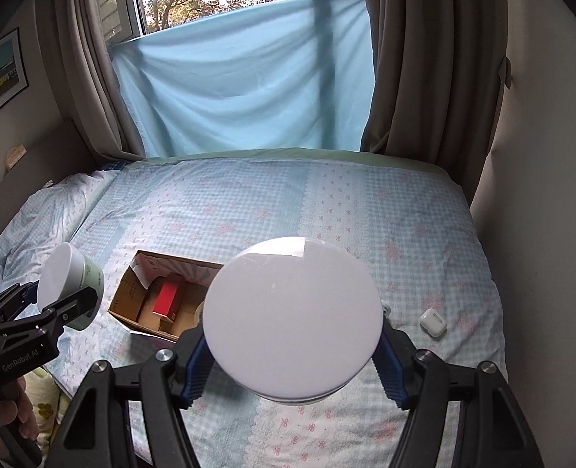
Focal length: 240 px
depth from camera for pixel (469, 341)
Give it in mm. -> around 350 mm
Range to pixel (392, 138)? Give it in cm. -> around 75.7 cm
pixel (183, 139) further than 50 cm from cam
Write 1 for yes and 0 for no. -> 1
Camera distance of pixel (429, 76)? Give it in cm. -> around 54.5 cm
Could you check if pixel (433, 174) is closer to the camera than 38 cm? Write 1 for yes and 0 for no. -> 0
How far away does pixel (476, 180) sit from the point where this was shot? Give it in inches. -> around 27.4 in
